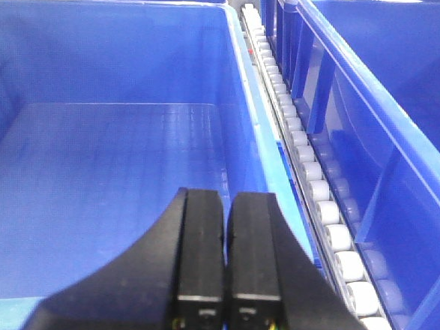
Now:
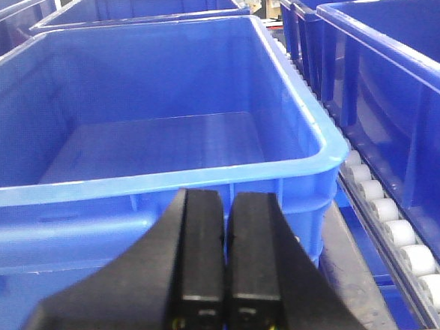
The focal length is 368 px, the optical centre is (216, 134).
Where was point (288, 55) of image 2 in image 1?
[263, 28]
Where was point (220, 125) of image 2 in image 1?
[184, 119]
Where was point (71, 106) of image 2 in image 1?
[18, 84]
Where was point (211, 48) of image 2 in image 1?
[179, 36]
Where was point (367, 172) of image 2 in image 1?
[326, 189]
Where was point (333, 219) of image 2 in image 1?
hidden
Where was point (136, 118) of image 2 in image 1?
[93, 101]
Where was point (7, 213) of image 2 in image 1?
out of view
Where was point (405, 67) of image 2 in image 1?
[381, 119]
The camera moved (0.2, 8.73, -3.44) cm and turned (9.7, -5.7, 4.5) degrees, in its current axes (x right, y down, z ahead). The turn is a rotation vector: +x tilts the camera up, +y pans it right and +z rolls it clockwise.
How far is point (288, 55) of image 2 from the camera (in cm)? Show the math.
In image 1: (263, 28)
Lens distortion: small
Corrected for the turn = (263, 28) rotated by (-9.7, 5.7, -4.5) degrees = (293, 87)
Parallax in y = 87 - 55 = 32 px
Pixels from centre = 87 - 134 = -47 px
Depth = (focal length * move down - pixels from centre * move ahead) / parallax = (368 * 8.73 - (-47) * (-3.44)) / 32 = (3212.64 - 161.68) / 32 = 3050.96 / 32 = 95.3 cm
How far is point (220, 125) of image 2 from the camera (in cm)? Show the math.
In image 1: (184, 119)
Lens distortion: small
Corrected for the turn = (184, 119) rotated by (-9.7, 5.7, -4.5) degrees = (222, 183)
Parallax in y = 183 - 125 = 58 px
Pixels from centre = 183 - 134 = 49 px
Depth = (focal length * move down - pixels from centre * move ahead) / parallax = (368 * 8.73 - 49 * (-3.44)) / 58 = (3212.64 - (-168.56)) / 58 = 3381.2 / 58 = 58.3 cm
